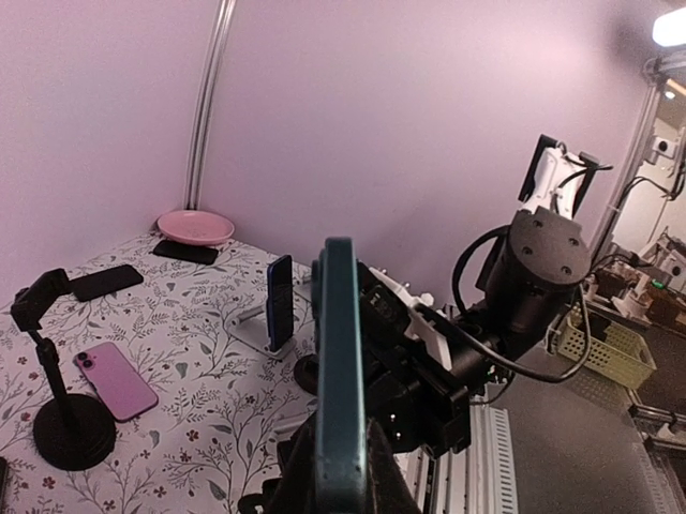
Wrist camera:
### Give the depth of the phone at (339, 365) relative to the camera.
About 0.070 m

### How far away from the viewer does the spot at (97, 448) sit?
About 0.319 m

### Is the gap between the camera and the spot at (458, 100) smaller than 0.4 m?
No

### Checking: how far is the spot at (489, 459) from my camera right now?
About 0.464 m

### depth check: the spot at (384, 466) beyond the spot at (62, 134)?
No

### Identify whichever of the spot at (640, 276) and the spot at (321, 33) lies farther from the camera.
The spot at (640, 276)

### Now find how far the phone at (339, 365) is from the spot at (489, 459).
About 0.542 m

